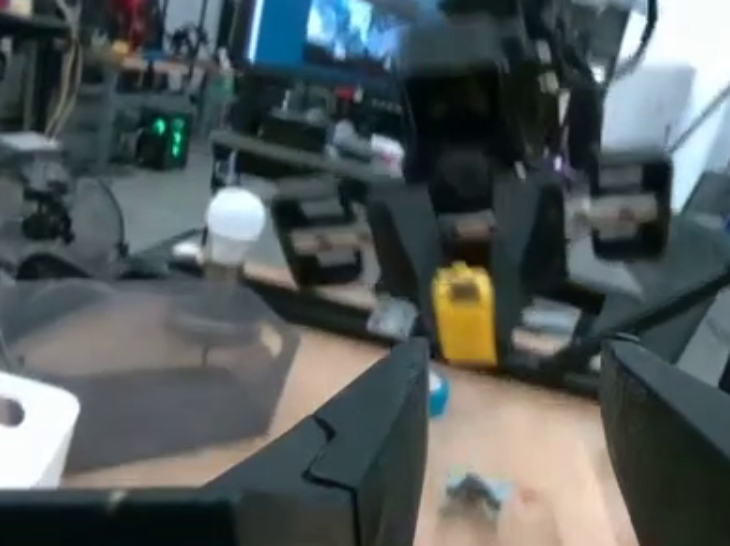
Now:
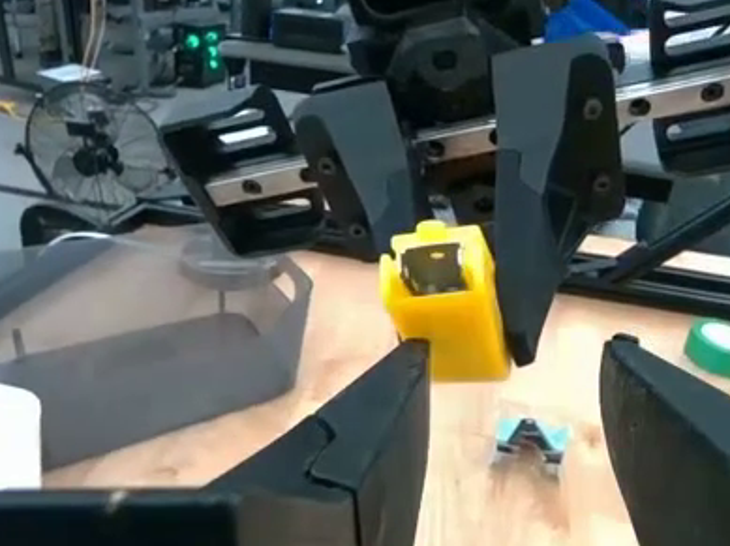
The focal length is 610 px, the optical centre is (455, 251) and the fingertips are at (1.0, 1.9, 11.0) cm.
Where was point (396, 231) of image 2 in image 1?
[437, 268]
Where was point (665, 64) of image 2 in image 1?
[597, 192]
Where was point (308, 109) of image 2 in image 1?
[378, 196]
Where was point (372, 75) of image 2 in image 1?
[415, 180]
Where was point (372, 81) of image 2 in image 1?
[417, 184]
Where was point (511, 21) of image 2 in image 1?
[507, 156]
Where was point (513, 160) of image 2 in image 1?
[502, 242]
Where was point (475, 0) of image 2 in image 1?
[487, 143]
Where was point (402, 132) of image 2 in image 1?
[436, 217]
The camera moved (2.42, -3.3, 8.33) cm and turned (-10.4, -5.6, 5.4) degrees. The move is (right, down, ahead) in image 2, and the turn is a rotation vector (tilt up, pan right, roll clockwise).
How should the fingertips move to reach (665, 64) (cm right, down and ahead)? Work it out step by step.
Match in image 1: (597, 192)
Lens distortion: small
Corrected for the turn = (597, 192) rotated by (10.4, 5.6, -5.4) degrees = (656, 56)
Parallax in x = 656 - 665 = -9 px, too small to triangulate
Depth ~ 17.6 cm
Right of the camera = (x - centre x) * depth / focal length = (665 - 455) * 17.6 / 610 = 6.1 cm
Down from the camera = (y - centre y) * depth / focal length = (64 - 251) * 17.6 / 610 = -5.4 cm
From the fingertips = (right, down, depth) - fingertips = (6.1, -5.4, 17.6) - (1.0, 1.9, 11.0) = (5.1, -7.3, 6.6) cm
Would closing now pinch that exact spot? no
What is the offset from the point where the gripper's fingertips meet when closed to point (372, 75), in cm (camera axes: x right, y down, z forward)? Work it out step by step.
Match in image 1: (415, 180)
Lens distortion: small
Corrected for the turn = (415, 180) rotated by (10.4, 5.6, -5.4) degrees = (462, 66)
Parallax in x = 462 - 372 = 90 px
Pixels from centre = 462 - 455 = 7 px
Depth = (focal length * move right - pixels from centre * move ahead) / parallax = (610 * 2.42 - 7 * 8.33) / 90 = (1476.2 - 58.31) / 90 = 1417.89 / 90 = 15.8 cm
Right of the camera = (x - centre x) * depth / focal length = (372 - 455) * 15.8 / 610 = -2.1 cm
Down from the camera = (y - centre y) * depth / focal length = (75 - 251) * 15.8 / 610 = -4.6 cm
From the fingertips = (right, down, depth) - fingertips = (-2.1, -4.6, 15.8) - (1.0, 1.9, 11.0) = (-3.1, -6.5, 4.8) cm
Would closing now pinch that exact spot? no
